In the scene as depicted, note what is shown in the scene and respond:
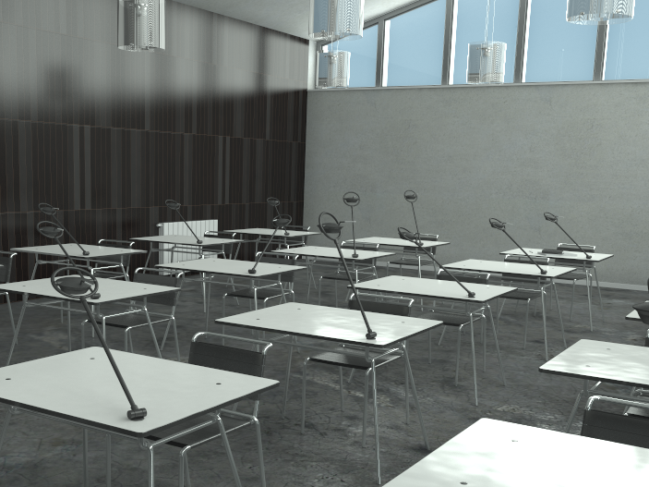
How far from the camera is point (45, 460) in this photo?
376cm

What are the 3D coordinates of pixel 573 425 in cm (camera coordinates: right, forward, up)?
(140, 457, -102)

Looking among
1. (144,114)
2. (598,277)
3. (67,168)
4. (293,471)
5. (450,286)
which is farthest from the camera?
(598,277)

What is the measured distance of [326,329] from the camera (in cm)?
375

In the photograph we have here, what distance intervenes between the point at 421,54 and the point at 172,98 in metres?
3.84

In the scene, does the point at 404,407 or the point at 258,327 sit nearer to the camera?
the point at 258,327

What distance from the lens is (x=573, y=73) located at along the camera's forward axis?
35.0ft

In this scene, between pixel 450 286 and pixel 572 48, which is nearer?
pixel 450 286

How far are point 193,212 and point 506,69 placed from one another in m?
4.59

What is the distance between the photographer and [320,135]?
12.3 m

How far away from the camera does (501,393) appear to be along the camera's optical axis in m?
5.20

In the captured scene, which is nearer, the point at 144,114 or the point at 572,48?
the point at 144,114

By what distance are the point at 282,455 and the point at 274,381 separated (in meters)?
1.26

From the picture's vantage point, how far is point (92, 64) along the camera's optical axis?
340 inches

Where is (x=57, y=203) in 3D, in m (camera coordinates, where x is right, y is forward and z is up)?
(-2.72, 8.33, 0.40)

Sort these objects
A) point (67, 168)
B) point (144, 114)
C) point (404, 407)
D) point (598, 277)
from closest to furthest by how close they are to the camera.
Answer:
point (404, 407) → point (67, 168) → point (144, 114) → point (598, 277)

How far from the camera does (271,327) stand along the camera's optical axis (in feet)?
12.3

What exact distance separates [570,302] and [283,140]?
4857 mm

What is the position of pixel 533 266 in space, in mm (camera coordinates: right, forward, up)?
(1677, 6612, -188)

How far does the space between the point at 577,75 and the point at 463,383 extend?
21.3 ft

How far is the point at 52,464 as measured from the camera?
372 cm

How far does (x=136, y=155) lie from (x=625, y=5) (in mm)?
6070

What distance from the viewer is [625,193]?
401 inches
